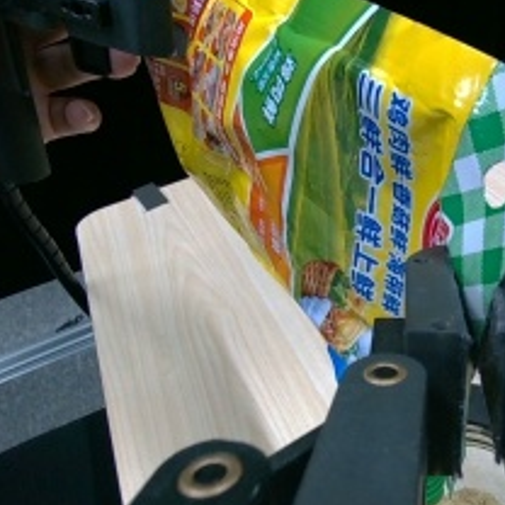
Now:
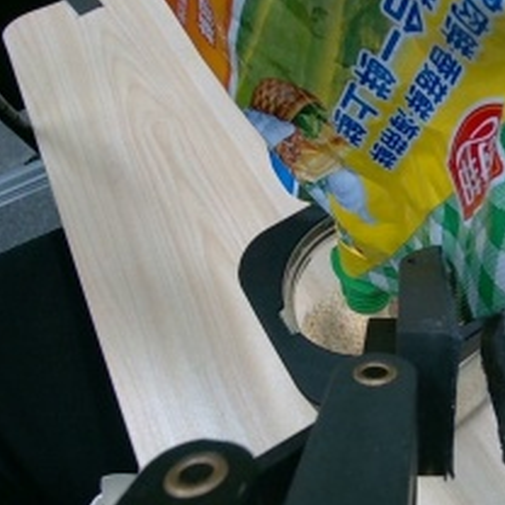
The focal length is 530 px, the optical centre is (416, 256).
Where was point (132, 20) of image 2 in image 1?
[194, 216]
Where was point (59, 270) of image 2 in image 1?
[89, 461]
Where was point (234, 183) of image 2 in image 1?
[285, 377]
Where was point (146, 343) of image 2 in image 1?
out of view
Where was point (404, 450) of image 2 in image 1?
on the gripper
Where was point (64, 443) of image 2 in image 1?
out of view
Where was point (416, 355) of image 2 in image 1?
on the gripper
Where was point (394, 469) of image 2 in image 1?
on the gripper
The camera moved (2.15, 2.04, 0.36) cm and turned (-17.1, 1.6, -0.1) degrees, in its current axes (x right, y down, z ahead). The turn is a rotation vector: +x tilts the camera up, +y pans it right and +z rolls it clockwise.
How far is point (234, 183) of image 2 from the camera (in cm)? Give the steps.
In image 1: (285, 377)
Lens distortion: small
Corrected for the turn = (285, 377) rotated by (17.1, -1.6, 0.1) degrees = (272, 217)
Parallax in x = 272 - 234 = 38 px
Pixels from centre = 272 - 416 = -144 px
Depth = (focal length * move right - pixels from centre * move ahead) / parallax = (530 * 2.15 - (-144) * 0.36) / 38 = (1139.5 - (-51.84)) / 38 = 1191.34 / 38 = 31.4 cm
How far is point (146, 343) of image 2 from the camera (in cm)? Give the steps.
In image 1: out of view, so can't triangulate
Estimated depth ≈ 25.4 cm
